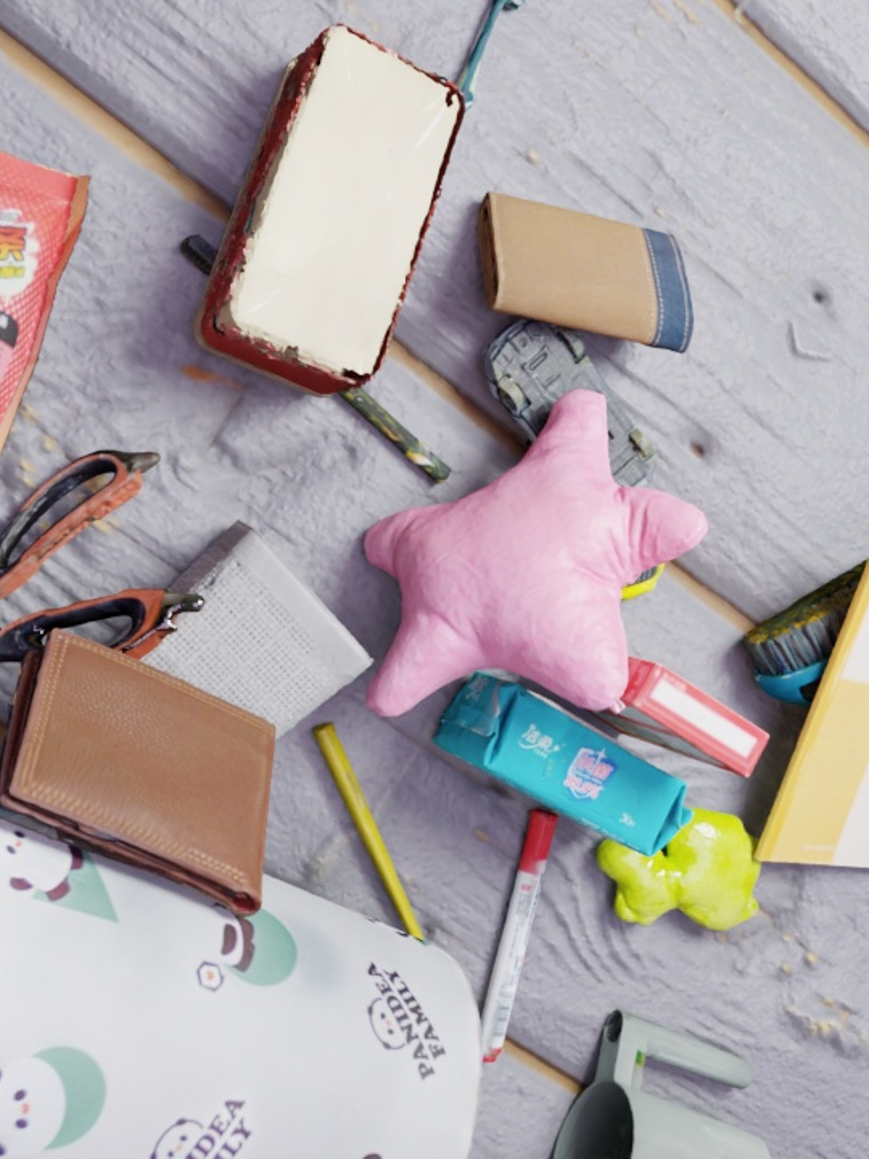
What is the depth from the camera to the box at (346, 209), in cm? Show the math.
Edges: (394, 51), (276, 377)
True span across the view ≈ 17.3 cm
Span in pixels = √((394 − 276)² + (377 − 51)²) = 347 px
Focal length ≈ 1480 px
Distance = focal length × true span / span in pixels = 1480 × 17.3 / 347 = 73.8 cm
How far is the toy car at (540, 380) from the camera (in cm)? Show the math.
Edges: (518, 319), (630, 485)
True span across the view ≈ 11.2 cm
Span in pixels = √((630 − 518)² + (485 − 319)²) = 200 px
Distance = focal length × true span / span in pixels = 1480 × 11.2 / 200 = 82.9 cm
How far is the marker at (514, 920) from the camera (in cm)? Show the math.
Edges: (543, 810), (484, 1062)
True span across the view ≈ 14.7 cm
Span in pixels = √((543 − 484)² + (1062 − 810)²) = 259 px
Distance = focal length × true span / span in pixels = 1480 × 14.7 / 259 = 84.0 cm
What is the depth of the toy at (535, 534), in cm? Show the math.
Edges: (363, 536), (705, 536)
True span across the view ≈ 17.4 cm
Span in pixels = 705 − 363 = 342 px
Distance = focal length × true span / span in pixels = 1480 × 17.4 / 342 = 75.3 cm
